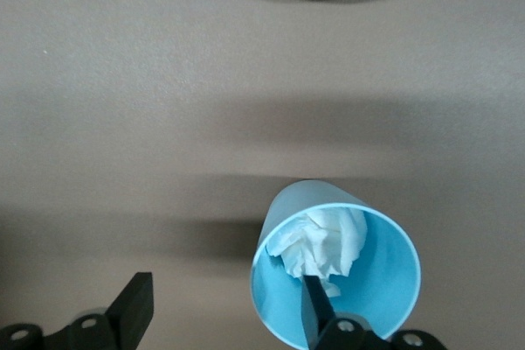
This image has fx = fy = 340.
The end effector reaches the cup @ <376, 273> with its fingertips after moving 8cm to the right, 1cm up and 2cm forward.
